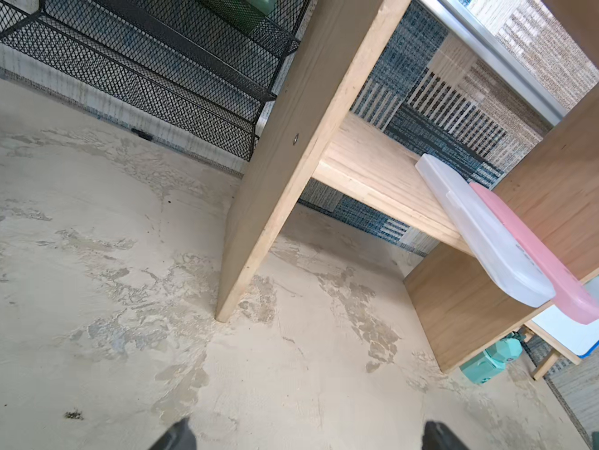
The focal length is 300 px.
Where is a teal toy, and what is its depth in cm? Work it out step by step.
Pixel: (487, 364)
Edges: (468, 377), (520, 342)
Size in pixels = sqrt((520 - 468)^2 + (377 - 342)^2) = 63 px
True size ≈ 10.1 cm
Distance from the camera = focal length * true size / size in pixels = 300 * 10.1 / 63 = 48.1 cm
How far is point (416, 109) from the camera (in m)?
0.583
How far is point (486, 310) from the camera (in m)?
0.476
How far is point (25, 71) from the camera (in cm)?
45.0
